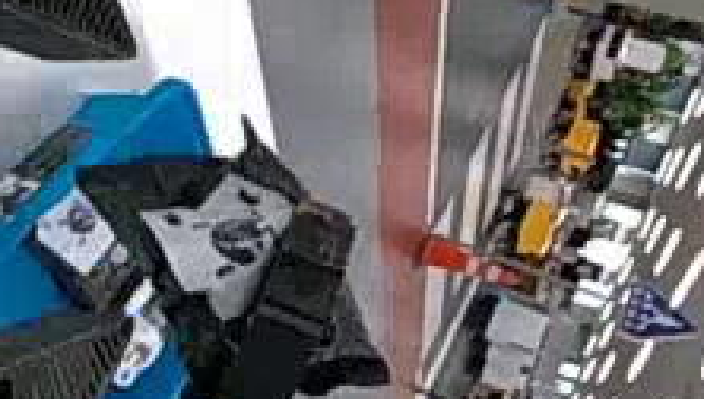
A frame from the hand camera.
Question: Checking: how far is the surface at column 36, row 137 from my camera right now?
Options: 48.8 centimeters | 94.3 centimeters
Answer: 48.8 centimeters

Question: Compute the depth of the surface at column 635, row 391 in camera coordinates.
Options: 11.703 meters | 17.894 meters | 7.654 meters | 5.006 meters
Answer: 7.654 meters

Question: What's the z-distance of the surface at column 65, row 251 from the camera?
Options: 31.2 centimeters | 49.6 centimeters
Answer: 49.6 centimeters

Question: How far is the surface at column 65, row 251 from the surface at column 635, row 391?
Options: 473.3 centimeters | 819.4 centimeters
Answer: 819.4 centimeters

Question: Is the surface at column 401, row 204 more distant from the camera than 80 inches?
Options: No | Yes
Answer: Yes

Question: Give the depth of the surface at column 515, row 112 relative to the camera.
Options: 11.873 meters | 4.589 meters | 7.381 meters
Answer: 7.381 meters

